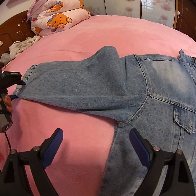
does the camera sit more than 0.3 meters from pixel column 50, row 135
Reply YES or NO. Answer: NO
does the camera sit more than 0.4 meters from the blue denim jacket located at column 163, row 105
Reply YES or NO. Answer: NO
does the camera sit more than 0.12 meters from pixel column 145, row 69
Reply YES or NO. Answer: YES
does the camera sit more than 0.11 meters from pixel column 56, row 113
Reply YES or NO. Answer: YES
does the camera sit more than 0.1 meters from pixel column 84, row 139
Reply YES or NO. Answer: YES
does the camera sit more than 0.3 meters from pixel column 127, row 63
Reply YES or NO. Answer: NO
